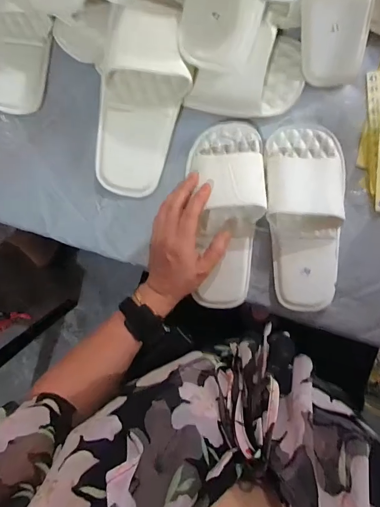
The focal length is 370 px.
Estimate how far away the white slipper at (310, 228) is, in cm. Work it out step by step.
Edge pixels: (304, 124), (304, 311)
True span parallel to the image plane ≈ 23.5 cm
Span in pixels = 311 - 124 = 187 px
Distance from the camera = focal length · true span / span in pixels = 370 · 23.5 / 187 = 46.5 cm
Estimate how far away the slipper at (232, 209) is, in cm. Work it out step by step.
Edge pixels: (224, 121), (235, 307)
True span parallel to the image plane ≈ 23.8 cm
Span in pixels = √((235 - 224)² + (307 - 121)²) = 186 px
Distance from the camera = focal length · true span / span in pixels = 370 · 23.8 / 186 = 47.3 cm
